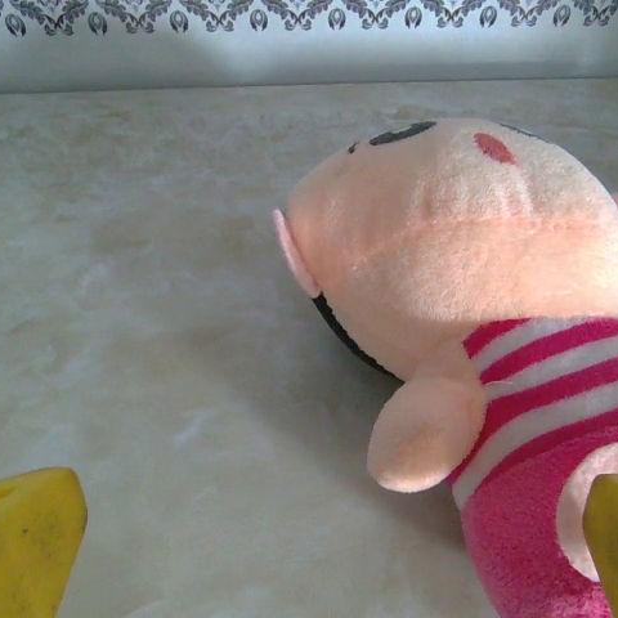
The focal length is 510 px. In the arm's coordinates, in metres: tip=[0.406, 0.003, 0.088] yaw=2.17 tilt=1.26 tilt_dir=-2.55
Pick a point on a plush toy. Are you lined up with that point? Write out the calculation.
Plush toy: pixel (458, 250)
Spot straight below the gripper: (323, 617)
Gap right in the image ≈ 0.032 m
Gap up in the image ≈ 0.065 m
Image right, in the arm's axes = (cos(yaw), sin(yaw)) = (cos(2.17), sin(2.17)) = (-0.564, 0.826)
Image up, in the arm's axes = (-sin(yaw), cos(yaw)) = (-0.826, -0.564)
Move = gap right × image right + gap up × image up = 0.032 × (-0.564, 0.826) + 0.065 × (-0.826, -0.564) = (-0.072, -0.010) m
Target = tip + move = (0.406, 0.003) + (-0.072, -0.010) = (0.334, -0.007) m
Length of the move = √((-0.072)² + (-0.010)²) = 0.073 m
Lined up (within 0.02 m)? 0.073 ≥ 0.02, so no
